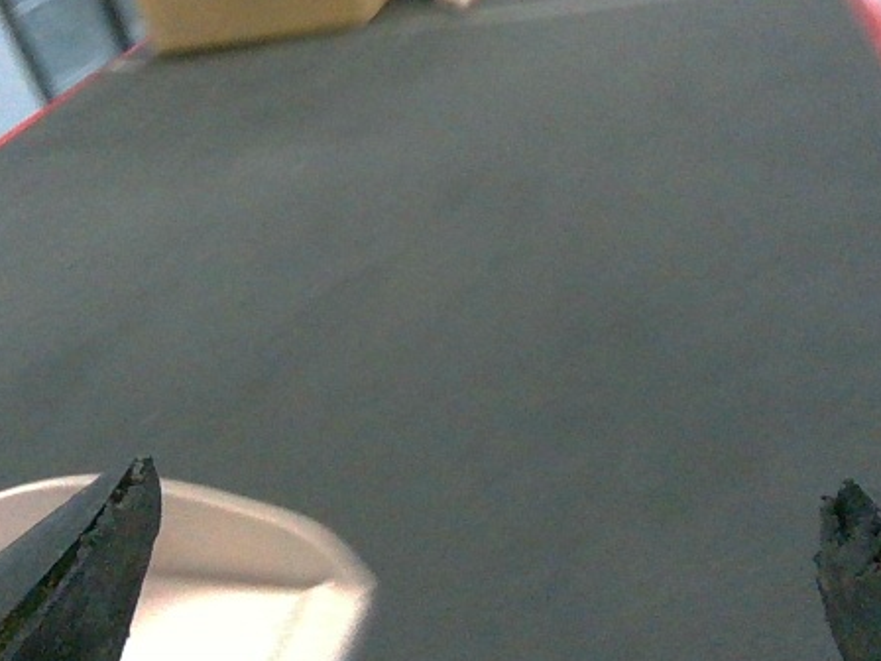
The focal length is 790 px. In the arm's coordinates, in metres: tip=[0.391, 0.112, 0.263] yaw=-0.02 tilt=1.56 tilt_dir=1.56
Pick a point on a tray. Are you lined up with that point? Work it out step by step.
Tray: pixel (242, 612)
Where the gripper would land if it went straight down: below the image
Offset right in the image ≈ -0.108 m
Offset up in the image ≈ 0.113 m
Image right, in the arm's axes = (cos(yaw), sin(yaw)) = (cos(-0.02), sin(-0.02)) = (1.000, -0.020)
Image up, in the arm's axes = (-sin(yaw), cos(yaw)) = (0.020, 1.000)
Move = offset right × image right + offset up × image up = -0.108 × (1.000, -0.020) + 0.113 × (0.020, 1.000) = (-0.106, 0.115) m
New position = tip + move = (0.391, 0.112) + (-0.106, 0.115) = (0.285, 0.227) m
Length of the move = √((-0.106)² + 0.115²) = 0.156 m
Lined up (within 0.02 m)? 0.156 ≥ 0.02, so no
